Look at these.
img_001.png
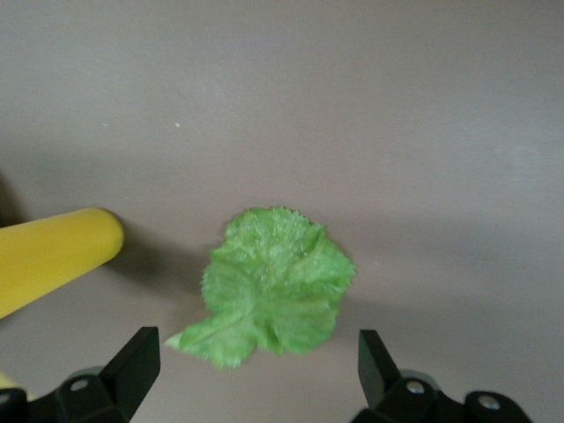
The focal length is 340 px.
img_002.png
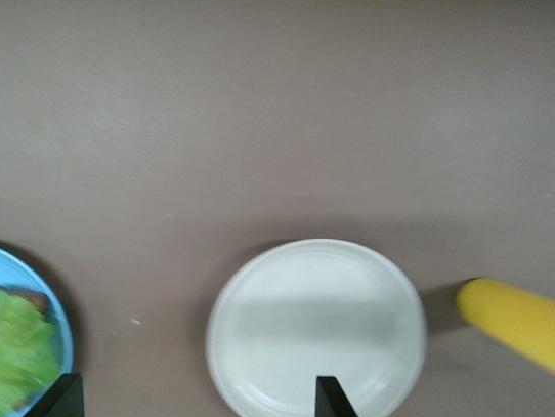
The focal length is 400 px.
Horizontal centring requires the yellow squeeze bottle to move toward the left.
